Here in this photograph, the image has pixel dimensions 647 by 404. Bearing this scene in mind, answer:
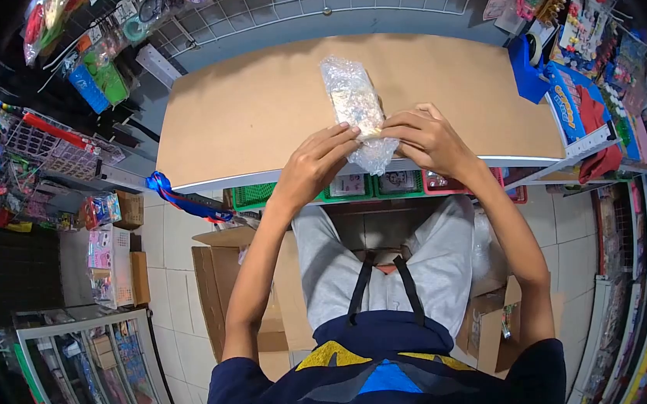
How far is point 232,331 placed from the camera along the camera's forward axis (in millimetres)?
317

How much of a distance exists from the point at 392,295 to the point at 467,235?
27.2 centimetres

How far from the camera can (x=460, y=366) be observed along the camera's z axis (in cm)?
24.2

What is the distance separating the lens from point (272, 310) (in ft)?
3.53

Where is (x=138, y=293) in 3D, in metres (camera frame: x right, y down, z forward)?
(-1.143, 0.540, 1.058)

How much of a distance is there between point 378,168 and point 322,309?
0.36 m

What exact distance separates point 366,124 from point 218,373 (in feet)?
1.38

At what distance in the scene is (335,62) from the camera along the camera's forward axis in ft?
1.30

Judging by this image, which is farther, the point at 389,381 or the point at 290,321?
the point at 290,321

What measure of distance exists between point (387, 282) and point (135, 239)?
156.7cm

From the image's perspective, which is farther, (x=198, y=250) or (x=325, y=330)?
(x=198, y=250)

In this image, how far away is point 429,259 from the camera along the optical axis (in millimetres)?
525

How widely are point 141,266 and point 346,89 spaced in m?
1.54

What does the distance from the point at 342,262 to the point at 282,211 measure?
271mm

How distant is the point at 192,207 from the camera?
488mm

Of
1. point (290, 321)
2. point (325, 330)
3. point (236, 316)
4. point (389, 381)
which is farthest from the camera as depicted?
point (290, 321)

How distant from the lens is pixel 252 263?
35.0 cm

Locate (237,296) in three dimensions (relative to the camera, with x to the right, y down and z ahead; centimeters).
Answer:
(-14.0, 15.0, 34.5)

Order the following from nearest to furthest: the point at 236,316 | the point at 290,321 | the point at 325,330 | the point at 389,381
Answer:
1. the point at 389,381
2. the point at 236,316
3. the point at 325,330
4. the point at 290,321

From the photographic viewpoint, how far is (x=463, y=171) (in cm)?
30.2

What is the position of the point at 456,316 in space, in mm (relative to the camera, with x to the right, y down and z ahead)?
(311, 266, 450)

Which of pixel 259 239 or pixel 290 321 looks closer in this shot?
pixel 259 239

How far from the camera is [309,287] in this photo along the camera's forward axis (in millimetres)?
546
